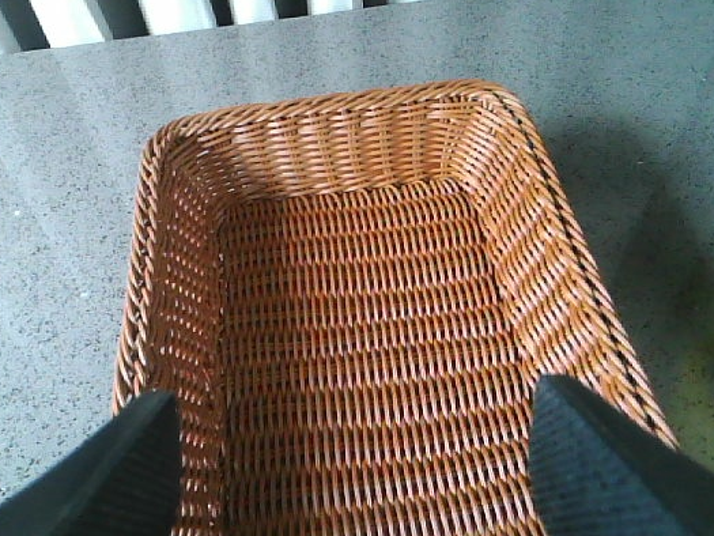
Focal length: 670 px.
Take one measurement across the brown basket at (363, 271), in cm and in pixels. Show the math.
Actual size ≈ 24.5 cm
Opposite edges: (119, 349), (626, 343)
Apparent size = sqrt((626 - 119)^2 + (349 - 343)^2) = 507 px
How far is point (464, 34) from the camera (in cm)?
59.4
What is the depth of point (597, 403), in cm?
9.9
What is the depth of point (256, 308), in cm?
40.5
